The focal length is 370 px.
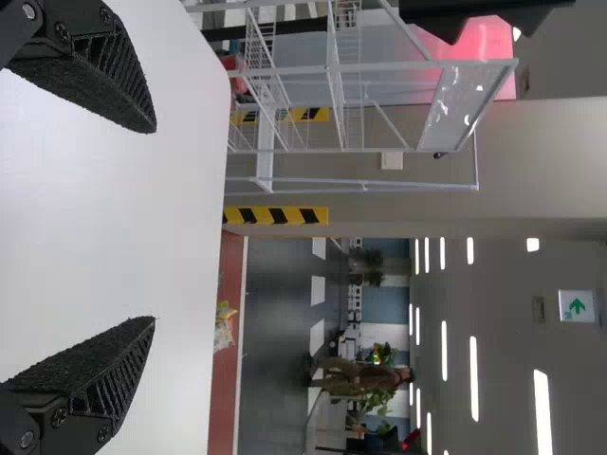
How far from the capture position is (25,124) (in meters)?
0.269

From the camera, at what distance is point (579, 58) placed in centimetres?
299.2

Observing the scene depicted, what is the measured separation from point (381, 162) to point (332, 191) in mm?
350

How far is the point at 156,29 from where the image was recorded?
0.430 m

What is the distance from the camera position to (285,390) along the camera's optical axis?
15.480 ft

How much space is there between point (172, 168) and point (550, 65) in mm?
4172

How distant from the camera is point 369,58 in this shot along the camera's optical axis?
2.324 meters

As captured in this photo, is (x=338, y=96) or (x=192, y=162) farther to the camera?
(x=338, y=96)

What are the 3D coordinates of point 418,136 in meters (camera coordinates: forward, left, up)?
(2.148, -0.670, 0.508)

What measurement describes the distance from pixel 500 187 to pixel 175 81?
196.9cm

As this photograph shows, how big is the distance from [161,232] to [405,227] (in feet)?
6.612

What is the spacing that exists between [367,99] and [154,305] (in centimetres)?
203.5

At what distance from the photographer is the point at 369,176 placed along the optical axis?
2.165 metres

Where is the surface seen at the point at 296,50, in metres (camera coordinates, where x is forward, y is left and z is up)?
(2.382, 0.041, 1.113)

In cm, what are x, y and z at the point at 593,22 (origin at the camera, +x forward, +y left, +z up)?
(284.0, -223.1, 155.2)

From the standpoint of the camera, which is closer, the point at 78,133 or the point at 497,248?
the point at 78,133

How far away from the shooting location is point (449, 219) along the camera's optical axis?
205.0cm

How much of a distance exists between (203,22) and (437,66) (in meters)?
1.943

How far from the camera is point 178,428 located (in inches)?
18.88

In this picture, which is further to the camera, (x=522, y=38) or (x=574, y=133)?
(x=522, y=38)

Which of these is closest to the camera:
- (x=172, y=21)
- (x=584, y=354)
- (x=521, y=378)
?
(x=172, y=21)

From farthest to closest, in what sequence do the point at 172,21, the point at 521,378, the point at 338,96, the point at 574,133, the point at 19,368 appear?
the point at 521,378, the point at 574,133, the point at 338,96, the point at 172,21, the point at 19,368

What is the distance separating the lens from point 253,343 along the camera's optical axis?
342.7 centimetres
